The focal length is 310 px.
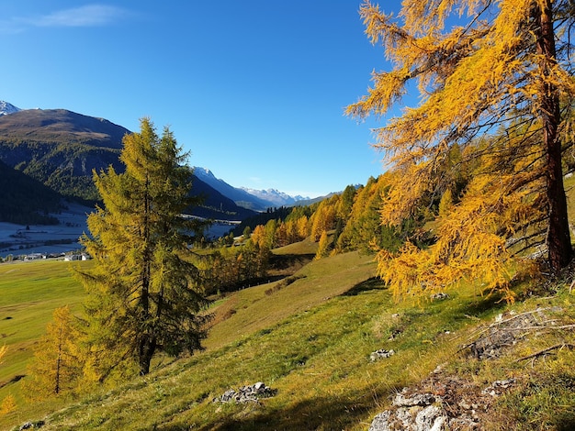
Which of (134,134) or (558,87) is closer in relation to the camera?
(558,87)

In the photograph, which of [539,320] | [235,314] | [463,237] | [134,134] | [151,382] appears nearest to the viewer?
[539,320]

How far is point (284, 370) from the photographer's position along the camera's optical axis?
1298 centimetres

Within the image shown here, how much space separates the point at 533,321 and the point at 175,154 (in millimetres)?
19283

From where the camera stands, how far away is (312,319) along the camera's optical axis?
2175 centimetres

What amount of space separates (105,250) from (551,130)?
21244mm

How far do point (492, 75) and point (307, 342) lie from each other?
13.9 m

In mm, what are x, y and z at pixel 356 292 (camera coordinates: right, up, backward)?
(6692, -7489, -30250)

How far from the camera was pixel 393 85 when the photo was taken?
10250 mm

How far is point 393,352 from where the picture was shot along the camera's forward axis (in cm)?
1084

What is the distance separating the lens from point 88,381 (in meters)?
20.8

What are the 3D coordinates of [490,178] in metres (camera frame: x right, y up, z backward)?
(6.24, 1.15, -9.66)

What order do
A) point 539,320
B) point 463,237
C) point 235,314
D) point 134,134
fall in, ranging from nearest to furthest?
point 539,320 < point 463,237 < point 134,134 < point 235,314

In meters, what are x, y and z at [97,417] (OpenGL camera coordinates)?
(-7.02, -7.50, -11.60)

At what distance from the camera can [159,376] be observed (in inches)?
643

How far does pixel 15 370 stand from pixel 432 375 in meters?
64.4

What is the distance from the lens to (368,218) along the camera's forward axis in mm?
61875

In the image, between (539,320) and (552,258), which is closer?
(539,320)

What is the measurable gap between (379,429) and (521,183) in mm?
8059

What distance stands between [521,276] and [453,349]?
4.86 m

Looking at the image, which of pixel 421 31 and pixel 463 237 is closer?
pixel 463 237

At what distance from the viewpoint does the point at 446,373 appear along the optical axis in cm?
620

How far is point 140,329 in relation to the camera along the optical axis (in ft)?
58.8
